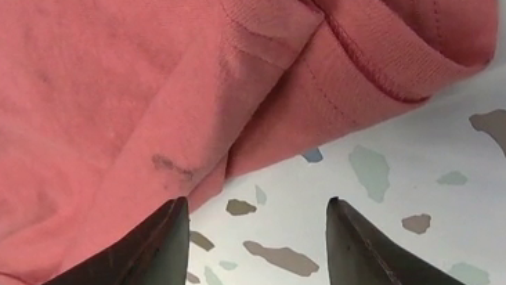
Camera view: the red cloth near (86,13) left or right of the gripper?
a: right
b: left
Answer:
b
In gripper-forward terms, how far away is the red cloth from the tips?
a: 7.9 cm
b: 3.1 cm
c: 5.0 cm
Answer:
a
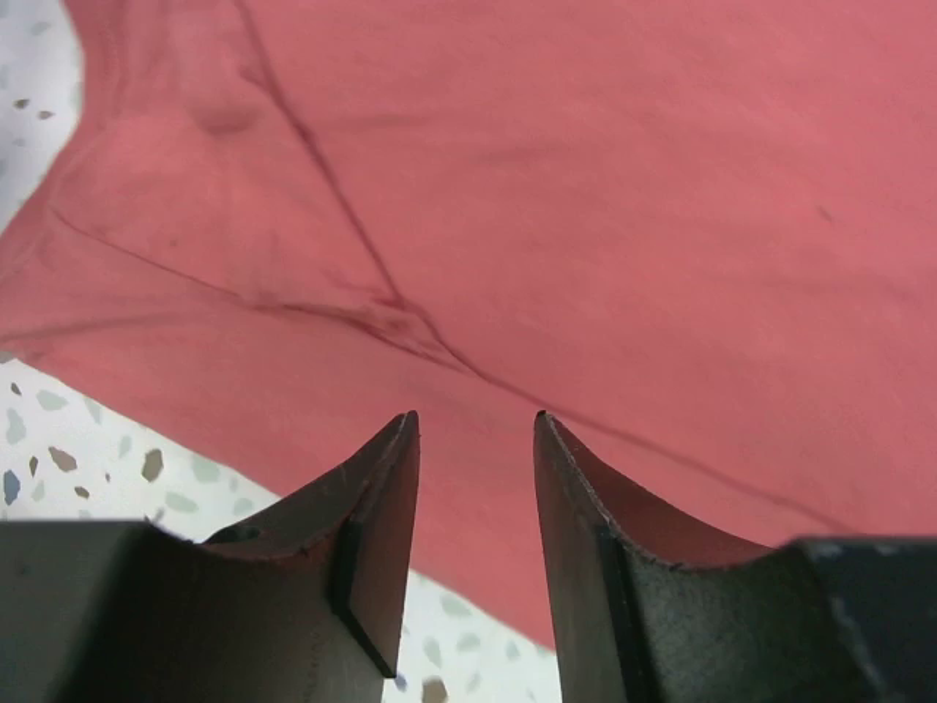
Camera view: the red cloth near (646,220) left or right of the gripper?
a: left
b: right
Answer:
b
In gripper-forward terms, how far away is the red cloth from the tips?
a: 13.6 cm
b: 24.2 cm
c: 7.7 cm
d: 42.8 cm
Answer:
a
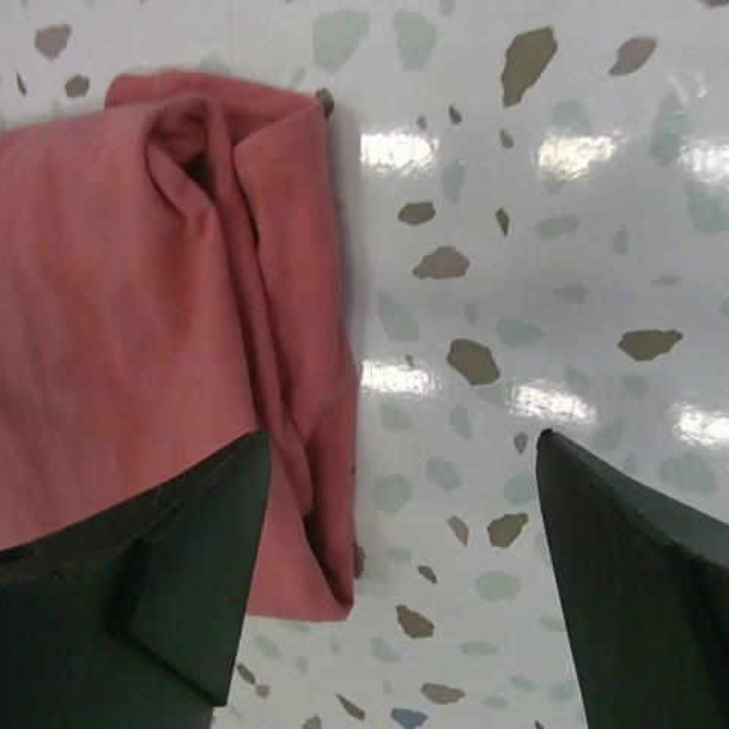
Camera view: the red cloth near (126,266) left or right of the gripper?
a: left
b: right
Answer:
a
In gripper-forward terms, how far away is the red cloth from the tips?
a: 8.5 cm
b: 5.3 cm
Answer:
a
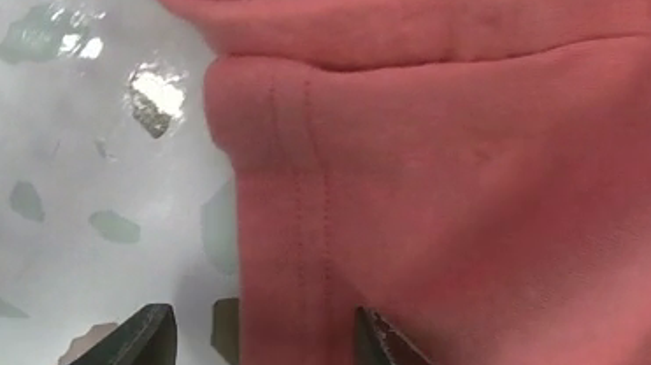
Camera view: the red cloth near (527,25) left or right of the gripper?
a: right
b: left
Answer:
a
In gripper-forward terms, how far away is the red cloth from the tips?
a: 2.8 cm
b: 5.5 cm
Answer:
a
